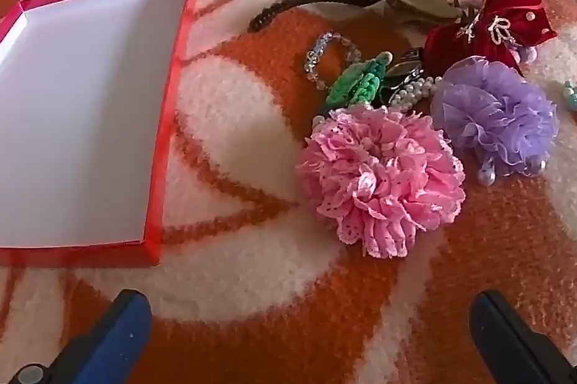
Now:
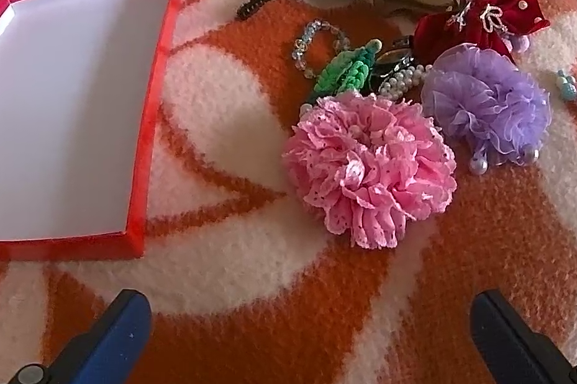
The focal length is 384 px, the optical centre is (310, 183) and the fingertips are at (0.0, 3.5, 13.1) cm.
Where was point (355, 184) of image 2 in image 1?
[367, 195]
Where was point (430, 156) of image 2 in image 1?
[440, 168]
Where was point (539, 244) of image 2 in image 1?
[545, 254]
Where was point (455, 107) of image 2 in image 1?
[464, 119]
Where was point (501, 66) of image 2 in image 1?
[509, 79]
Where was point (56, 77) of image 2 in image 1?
[71, 85]
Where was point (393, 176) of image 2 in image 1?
[404, 187]
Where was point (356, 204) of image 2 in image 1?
[367, 215]
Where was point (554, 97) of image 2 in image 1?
[561, 108]
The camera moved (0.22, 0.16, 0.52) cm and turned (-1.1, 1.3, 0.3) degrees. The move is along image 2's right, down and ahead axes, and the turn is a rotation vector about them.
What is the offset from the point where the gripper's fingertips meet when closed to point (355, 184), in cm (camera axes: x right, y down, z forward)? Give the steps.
Match in image 1: (367, 195)
Lens distortion: small
Without the rotation = (367, 195) rotated by (1.1, -1.3, -0.3) degrees = (358, 187)
Parallax in x = 358 − 355 = 3 px, too small to triangulate
Depth ≈ 17.2 cm
Right of the camera = (x − centre x) × depth ÷ focal length = (355 − 310) × 17.2 ÷ 384 = 2.0 cm
Down from the camera = (y − centre y) × depth ÷ focal length = (184 − 183) × 17.2 ÷ 384 = 0.0 cm
Offset = (right, down, depth) − fingertips = (2.0, 0.0, 17.2) − (0.0, 3.5, 13.1) = (2.0, -3.5, 4.1) cm
Would closing now pinch that exact spot? no
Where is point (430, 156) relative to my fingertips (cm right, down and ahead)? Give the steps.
Match in image 1: (440, 168)
Lens distortion: small
Without the rotation = (440, 168) rotated by (1.1, -1.3, -0.3) degrees = (430, 160)
Parallax in y = 160 − 156 = 4 px, too small to triangulate
Depth ≈ 18.6 cm
Right of the camera ≈ 6.0 cm
Down from the camera ≈ -1.3 cm
Offset = (right, down, depth) − fingertips = (6.0, -1.3, 18.6) − (0.0, 3.5, 13.1) = (6.0, -4.8, 5.5) cm
Would closing now pinch that exact spot? no
